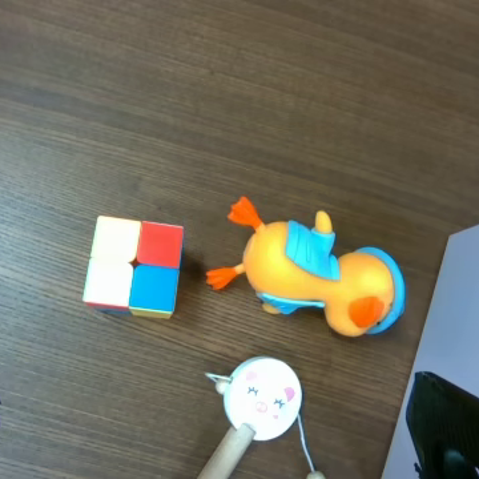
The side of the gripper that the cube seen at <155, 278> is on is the left.
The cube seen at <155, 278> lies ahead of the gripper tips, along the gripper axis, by 134 millimetres.
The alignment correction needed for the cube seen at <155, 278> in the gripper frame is 26 millimetres left and 51 millimetres down.
